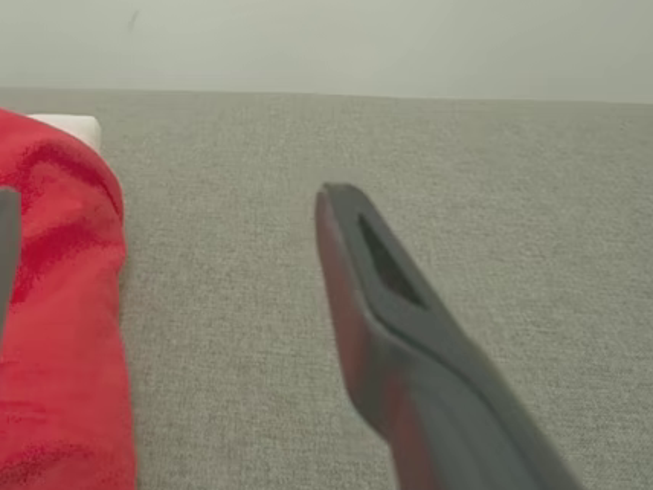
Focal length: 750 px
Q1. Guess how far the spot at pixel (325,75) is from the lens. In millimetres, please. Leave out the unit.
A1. 630

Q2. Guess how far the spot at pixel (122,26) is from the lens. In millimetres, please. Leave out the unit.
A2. 602

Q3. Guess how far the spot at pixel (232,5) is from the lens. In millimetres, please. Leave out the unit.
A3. 596

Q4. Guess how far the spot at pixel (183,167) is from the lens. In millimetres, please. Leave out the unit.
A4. 371

